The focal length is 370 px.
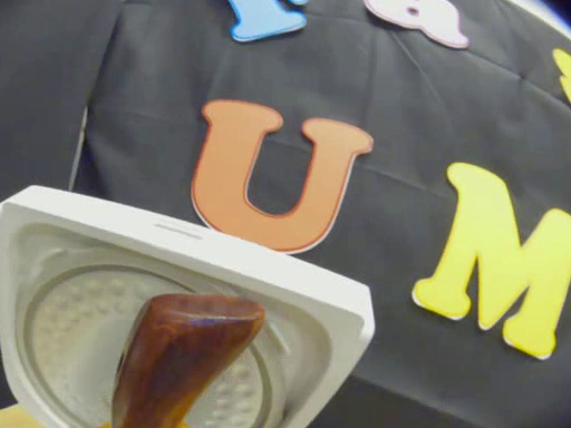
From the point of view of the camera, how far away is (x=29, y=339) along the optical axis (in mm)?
154

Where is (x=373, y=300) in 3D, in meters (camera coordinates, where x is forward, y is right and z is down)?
(0.616, 0.165, 0.161)

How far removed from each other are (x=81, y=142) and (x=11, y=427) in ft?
2.12

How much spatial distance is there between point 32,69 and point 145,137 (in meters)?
0.28

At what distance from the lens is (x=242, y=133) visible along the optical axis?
0.66 meters

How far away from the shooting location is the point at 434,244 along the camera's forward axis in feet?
2.04

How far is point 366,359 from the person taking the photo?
594 millimetres

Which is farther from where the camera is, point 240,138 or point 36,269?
point 240,138

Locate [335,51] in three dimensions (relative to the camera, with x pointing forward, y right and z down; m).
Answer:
(0.667, 0.139, -0.374)

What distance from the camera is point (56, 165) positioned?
0.57 meters

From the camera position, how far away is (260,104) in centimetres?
66.7

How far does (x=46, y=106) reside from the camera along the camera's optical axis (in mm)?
514

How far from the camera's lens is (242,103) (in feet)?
2.20

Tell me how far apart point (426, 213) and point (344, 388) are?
38.4 centimetres

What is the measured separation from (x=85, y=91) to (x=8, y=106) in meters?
0.15

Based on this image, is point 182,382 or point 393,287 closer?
point 182,382

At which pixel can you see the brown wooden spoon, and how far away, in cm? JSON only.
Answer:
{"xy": [170, 365], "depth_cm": 7.9}

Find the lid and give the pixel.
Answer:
(190, 242)
